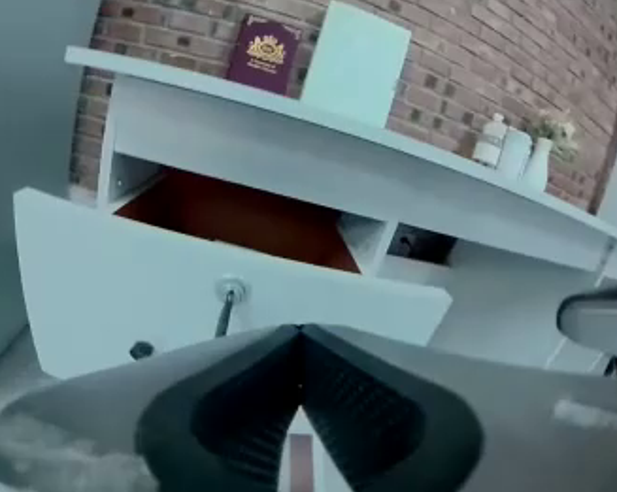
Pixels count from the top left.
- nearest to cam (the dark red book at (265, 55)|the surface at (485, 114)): the dark red book at (265, 55)
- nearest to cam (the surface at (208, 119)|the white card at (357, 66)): the surface at (208, 119)
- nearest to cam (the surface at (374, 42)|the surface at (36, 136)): the surface at (36, 136)
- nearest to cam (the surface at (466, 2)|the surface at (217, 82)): the surface at (217, 82)
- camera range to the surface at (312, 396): 11.5 cm
